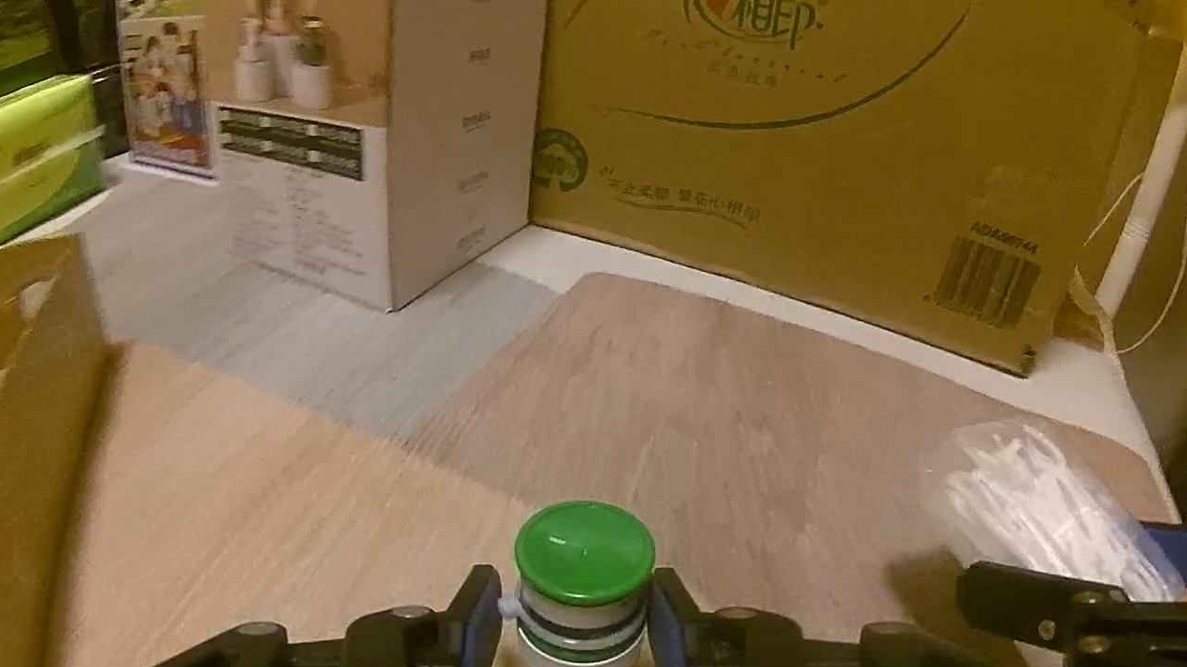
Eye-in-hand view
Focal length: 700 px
**Any idea how wide the green screw lid is? No need to be exact. Tell me briefly.**
I'd estimate 3 cm.

**How far back from the lens is the green screw lid? No need to be exact. Tell me briefly.**
About 14 cm from the camera.

**need distance the green screw lid at x=582, y=552 to the brown cardboard box at x=16, y=311
No need to be exact. Tell me briefly.**
They're about 29 cm apart.

